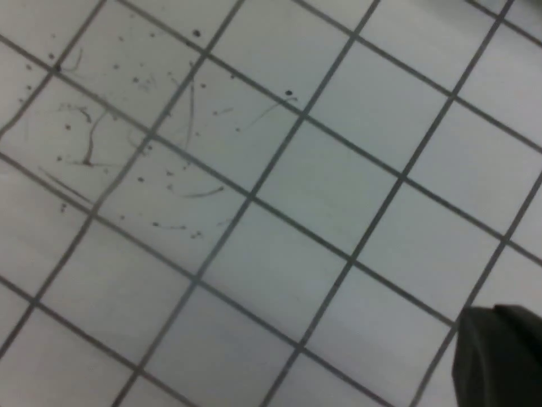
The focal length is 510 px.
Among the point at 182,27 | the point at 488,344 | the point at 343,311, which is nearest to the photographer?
the point at 488,344

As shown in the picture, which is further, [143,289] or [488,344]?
[143,289]

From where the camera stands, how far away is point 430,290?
19.9cm

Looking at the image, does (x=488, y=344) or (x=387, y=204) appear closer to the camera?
(x=488, y=344)

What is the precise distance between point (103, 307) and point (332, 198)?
9.9 cm

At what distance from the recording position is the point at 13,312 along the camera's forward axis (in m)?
0.20

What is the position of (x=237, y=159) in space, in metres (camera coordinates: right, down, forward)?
(-0.014, -0.018, 0.210)

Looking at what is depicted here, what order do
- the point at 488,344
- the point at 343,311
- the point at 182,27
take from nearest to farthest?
the point at 488,344, the point at 343,311, the point at 182,27

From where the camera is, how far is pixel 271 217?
0.21 meters

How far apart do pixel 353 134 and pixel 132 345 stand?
120 millimetres

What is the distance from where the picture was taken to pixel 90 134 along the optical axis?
0.21 metres

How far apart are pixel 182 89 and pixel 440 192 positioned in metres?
0.11

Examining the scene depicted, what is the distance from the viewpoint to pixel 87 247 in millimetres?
206

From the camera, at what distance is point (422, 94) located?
21.2 cm

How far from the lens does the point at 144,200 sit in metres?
0.21

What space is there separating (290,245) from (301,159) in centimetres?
3.6

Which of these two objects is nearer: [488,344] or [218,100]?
[488,344]

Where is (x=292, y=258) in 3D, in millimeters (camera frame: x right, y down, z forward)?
(8, 22, 203)

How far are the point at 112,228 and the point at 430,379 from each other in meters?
0.14

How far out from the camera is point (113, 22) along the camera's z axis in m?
0.22

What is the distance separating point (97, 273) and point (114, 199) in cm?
3.0

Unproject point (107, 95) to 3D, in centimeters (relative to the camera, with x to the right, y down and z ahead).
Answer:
(-6.6, -4.4, 21.6)

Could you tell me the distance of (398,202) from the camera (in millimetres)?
205
